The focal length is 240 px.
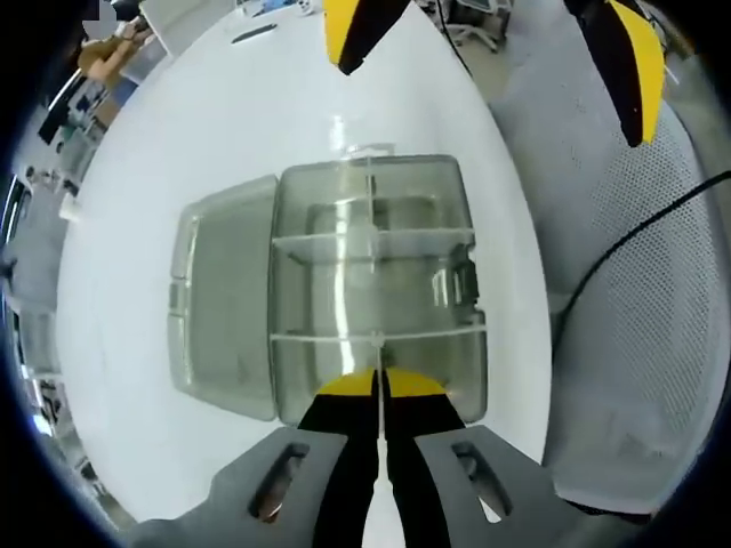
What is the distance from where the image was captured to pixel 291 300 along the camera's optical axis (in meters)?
0.15

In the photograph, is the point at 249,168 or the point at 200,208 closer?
the point at 200,208

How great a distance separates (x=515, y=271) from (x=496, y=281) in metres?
0.02

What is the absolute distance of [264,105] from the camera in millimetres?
227

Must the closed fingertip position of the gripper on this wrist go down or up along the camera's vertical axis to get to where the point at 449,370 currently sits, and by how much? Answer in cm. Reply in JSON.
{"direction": "down", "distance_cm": 2.3}

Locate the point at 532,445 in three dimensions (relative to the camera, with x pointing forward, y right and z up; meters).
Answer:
(0.133, 0.137, -0.158)

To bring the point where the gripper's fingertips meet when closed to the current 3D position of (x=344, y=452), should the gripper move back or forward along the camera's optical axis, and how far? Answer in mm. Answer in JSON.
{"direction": "back", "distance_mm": 74}

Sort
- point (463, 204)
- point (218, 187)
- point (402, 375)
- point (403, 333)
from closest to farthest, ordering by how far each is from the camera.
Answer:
point (402, 375), point (463, 204), point (403, 333), point (218, 187)

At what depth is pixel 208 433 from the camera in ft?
0.48

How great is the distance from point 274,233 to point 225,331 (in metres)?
0.08

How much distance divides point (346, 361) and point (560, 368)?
0.19m

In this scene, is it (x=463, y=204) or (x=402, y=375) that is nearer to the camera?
(x=402, y=375)

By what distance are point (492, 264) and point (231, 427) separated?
26.1 cm

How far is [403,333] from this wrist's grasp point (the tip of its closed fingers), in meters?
0.04

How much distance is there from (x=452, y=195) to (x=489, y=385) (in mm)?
138

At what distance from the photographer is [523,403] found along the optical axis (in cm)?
14.4

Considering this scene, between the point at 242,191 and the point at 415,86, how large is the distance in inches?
8.65

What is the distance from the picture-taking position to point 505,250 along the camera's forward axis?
17.4 centimetres

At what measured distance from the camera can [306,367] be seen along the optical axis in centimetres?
15.6

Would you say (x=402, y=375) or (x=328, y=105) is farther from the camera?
(x=328, y=105)

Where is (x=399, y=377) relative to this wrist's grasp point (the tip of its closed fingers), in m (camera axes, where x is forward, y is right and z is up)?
(-0.025, 0.013, 0.001)

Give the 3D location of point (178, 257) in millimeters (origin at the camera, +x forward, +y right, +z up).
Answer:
(162, -176, 7)

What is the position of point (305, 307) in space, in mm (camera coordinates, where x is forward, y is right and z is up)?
(167, -51, -30)

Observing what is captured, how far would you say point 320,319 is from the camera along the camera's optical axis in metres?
0.17

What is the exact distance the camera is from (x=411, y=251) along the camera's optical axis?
159 mm

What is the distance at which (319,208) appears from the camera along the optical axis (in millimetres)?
183

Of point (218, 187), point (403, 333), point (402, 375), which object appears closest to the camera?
point (402, 375)
